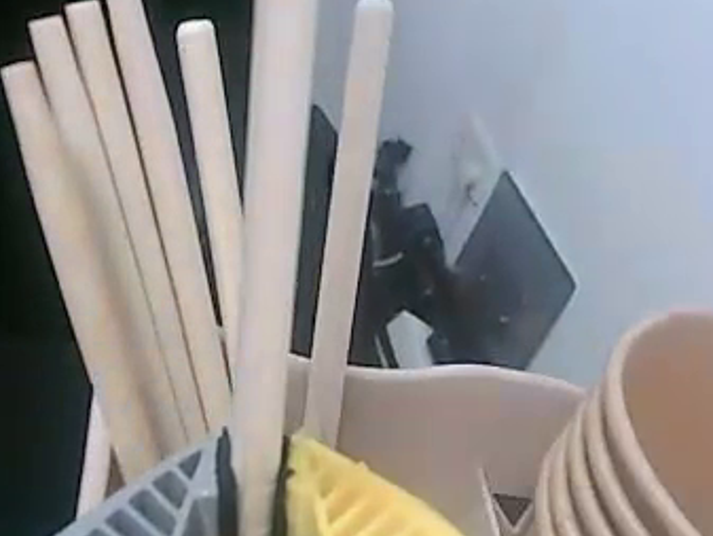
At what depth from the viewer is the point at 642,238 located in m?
0.904

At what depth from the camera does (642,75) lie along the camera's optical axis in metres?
0.930

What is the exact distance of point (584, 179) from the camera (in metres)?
0.988

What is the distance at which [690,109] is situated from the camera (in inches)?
34.12

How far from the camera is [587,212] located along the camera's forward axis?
97.9 cm

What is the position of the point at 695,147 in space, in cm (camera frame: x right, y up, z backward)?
(29.7, 10.5, -85.6)

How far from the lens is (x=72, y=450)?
33.5 centimetres

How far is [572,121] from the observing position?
1.015 metres

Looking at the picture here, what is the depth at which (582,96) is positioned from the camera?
100.4 centimetres

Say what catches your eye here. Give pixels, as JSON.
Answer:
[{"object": "basket", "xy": [430, 384]}, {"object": "chopstick", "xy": [278, 126]}]
